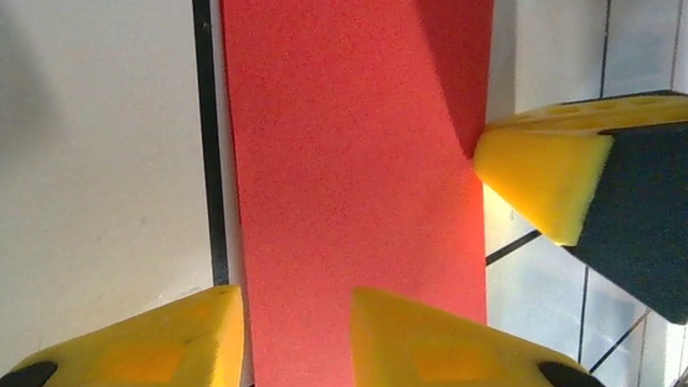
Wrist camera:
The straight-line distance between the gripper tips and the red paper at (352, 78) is 58 mm.
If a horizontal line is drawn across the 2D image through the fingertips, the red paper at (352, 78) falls above it.
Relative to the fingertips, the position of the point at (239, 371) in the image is lower.
